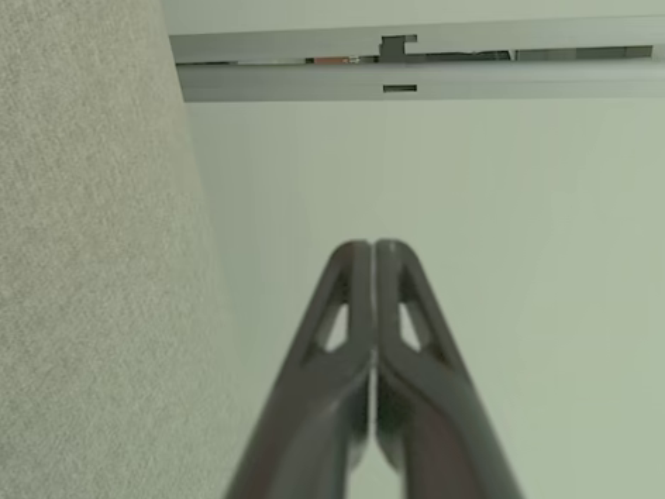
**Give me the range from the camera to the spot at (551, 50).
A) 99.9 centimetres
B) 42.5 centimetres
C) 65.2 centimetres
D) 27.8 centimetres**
C

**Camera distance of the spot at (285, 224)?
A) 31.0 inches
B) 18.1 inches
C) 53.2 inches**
A

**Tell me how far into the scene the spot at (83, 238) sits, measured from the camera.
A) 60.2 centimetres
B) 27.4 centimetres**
B

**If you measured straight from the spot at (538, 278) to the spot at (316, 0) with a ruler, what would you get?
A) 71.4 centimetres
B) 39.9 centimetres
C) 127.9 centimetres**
B

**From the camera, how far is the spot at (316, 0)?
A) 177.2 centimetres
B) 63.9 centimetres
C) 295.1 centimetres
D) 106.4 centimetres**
B

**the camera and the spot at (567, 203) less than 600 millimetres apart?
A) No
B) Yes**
A

